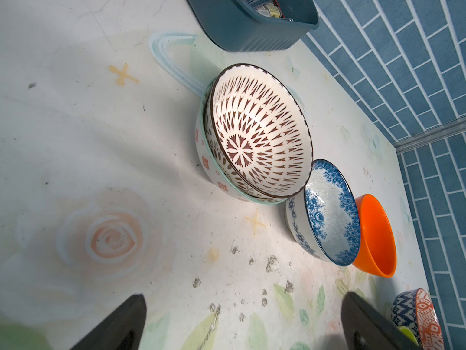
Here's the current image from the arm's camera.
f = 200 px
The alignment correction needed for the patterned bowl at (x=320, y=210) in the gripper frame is 10.9 centimeters right and 7.5 centimeters down.
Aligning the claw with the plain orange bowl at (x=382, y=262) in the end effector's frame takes 21.0 centimeters right and 15.0 centimeters down.
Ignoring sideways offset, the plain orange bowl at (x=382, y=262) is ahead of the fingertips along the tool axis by 15.6 centimeters.
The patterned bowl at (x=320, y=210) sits 28.3 centimeters from the camera.
